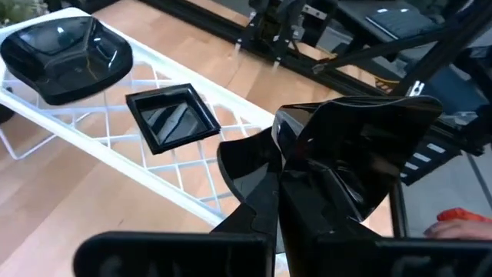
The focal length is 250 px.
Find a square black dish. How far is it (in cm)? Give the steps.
Pixel: (177, 121)
Opposite edges: (138, 126), (204, 103)
Size in pixels = √((204 - 138)² + (126 - 103)²) = 70 px
True size ≈ 6.1 cm
Distance from the camera = focal length · true size / size in pixels = 250 · 6.1 / 70 = 21.8 cm
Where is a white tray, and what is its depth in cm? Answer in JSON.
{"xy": [60, 119], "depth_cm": 21.1}
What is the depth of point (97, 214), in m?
0.304
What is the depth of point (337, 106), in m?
0.103
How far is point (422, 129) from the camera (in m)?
0.103
